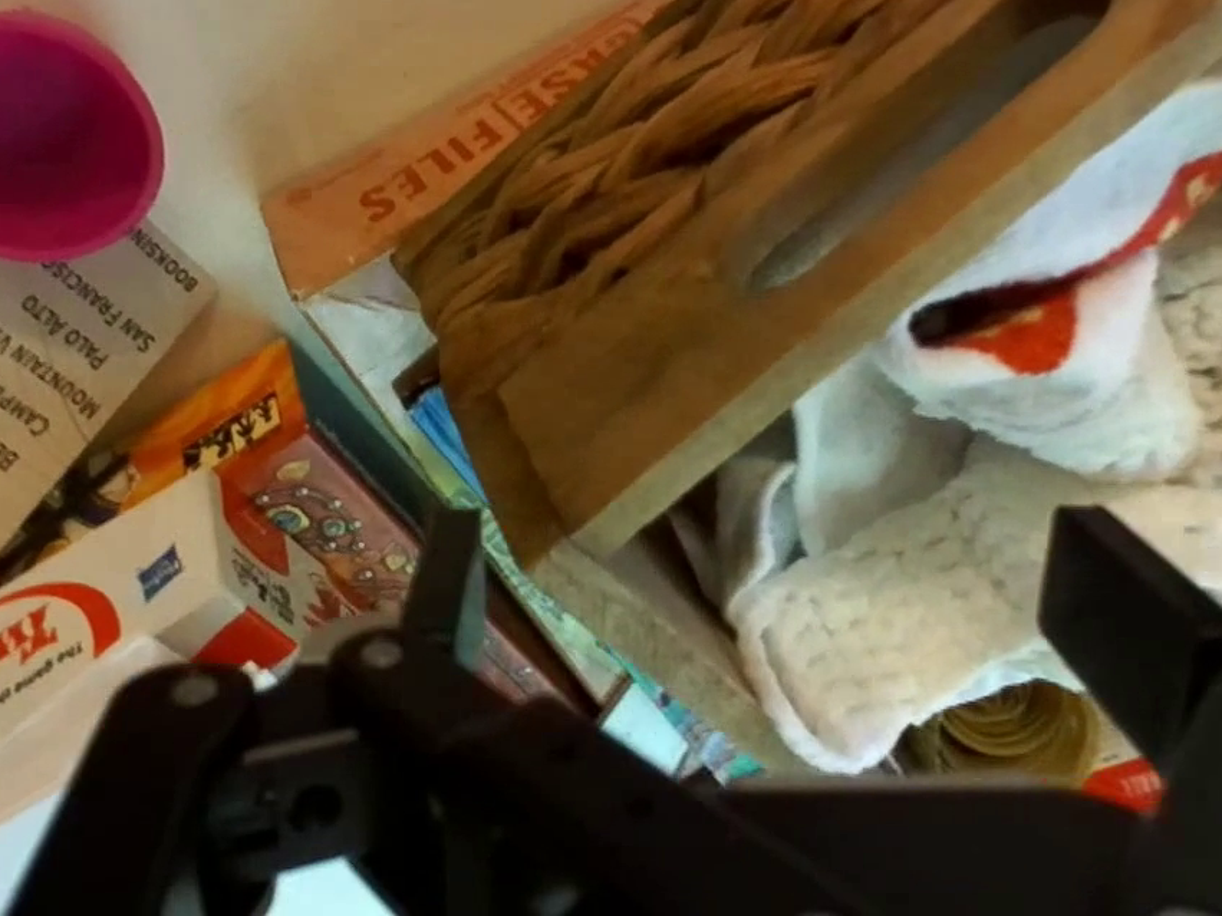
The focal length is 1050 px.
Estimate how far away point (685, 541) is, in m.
0.230
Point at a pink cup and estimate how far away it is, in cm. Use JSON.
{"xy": [19, 117], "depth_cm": 26.6}
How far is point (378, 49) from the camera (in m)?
0.293
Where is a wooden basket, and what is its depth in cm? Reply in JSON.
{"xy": [618, 386], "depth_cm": 18.3}
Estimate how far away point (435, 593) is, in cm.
13.2
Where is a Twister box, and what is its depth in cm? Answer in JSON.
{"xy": [171, 576], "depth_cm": 25.8}
